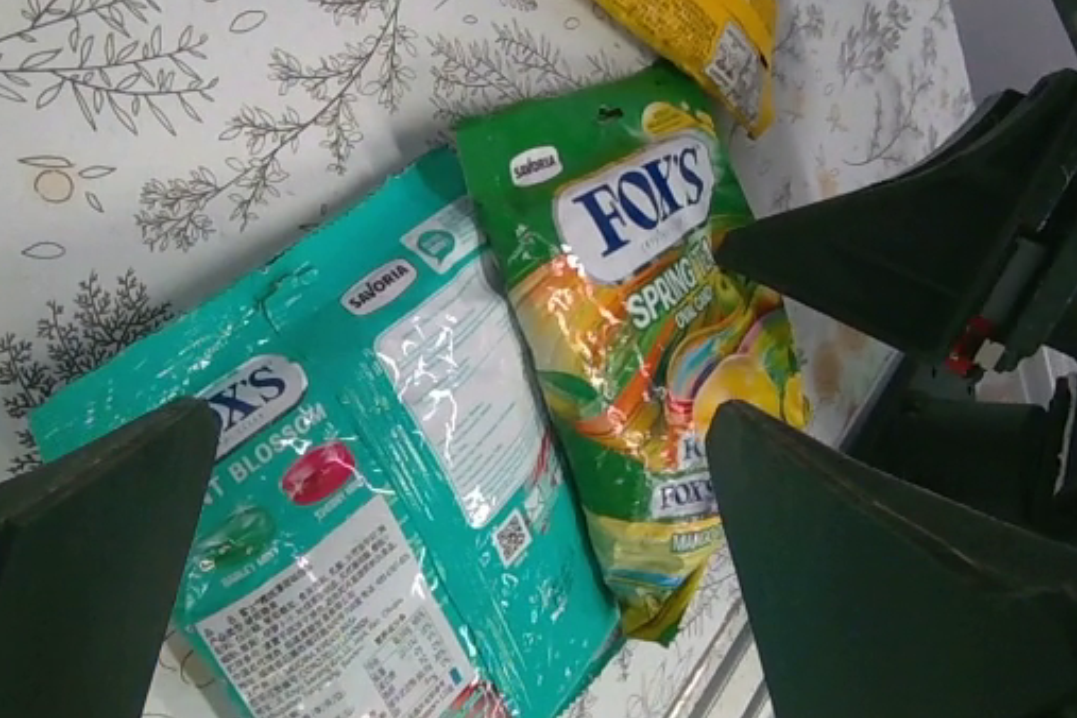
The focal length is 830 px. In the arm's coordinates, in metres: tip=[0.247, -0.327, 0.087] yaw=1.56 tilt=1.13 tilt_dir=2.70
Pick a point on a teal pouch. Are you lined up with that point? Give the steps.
Teal pouch: pixel (396, 600)
Going straight down, the gripper lands at: (307, 408)
Offset right in the image ≈ 0.023 m
Offset up in the image ≈ -0.046 m
Image right, in the arm's axes = (cos(yaw), sin(yaw)) = (cos(1.56), sin(1.56)) = (0.011, 1.000)
Image up, in the arm's axes = (-sin(yaw), cos(yaw)) = (-1.000, 0.011)
Move = offset right · image right + offset up · image up = 0.023 · (0.011, 1.000) + (-0.046) · (-1.000, 0.011) = (0.046, 0.022) m
New position = tip + move = (0.247, -0.327) + (0.046, 0.022) = (0.293, -0.305) m
Length of the move = √(0.046² + 0.022²) = 0.051 m
Lined up (within 0.02 m)? 0.051 ≥ 0.02, so no
